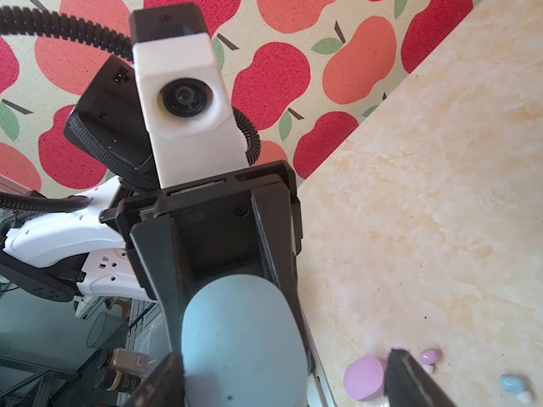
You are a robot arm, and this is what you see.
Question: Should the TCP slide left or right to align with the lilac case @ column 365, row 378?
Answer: right

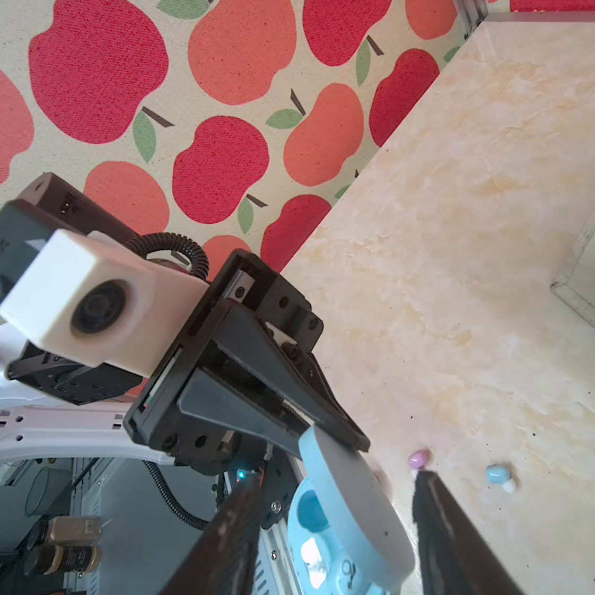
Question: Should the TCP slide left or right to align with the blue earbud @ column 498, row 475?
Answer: right

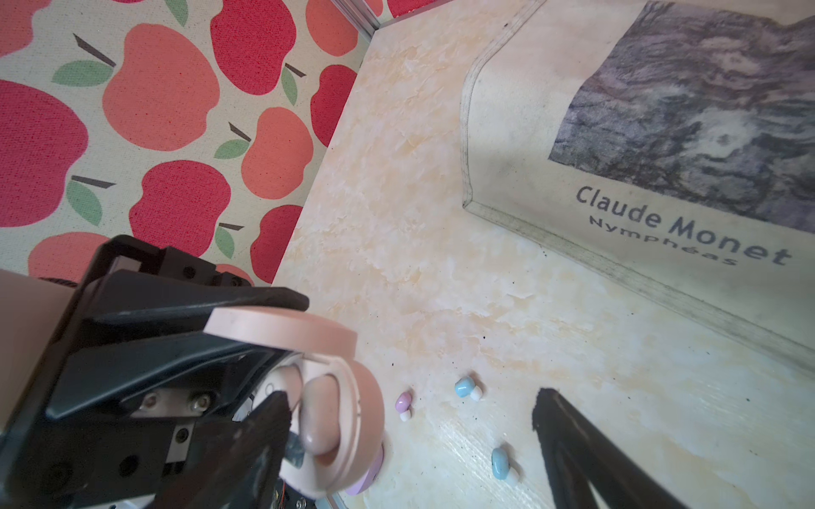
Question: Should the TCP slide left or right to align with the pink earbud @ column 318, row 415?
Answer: left

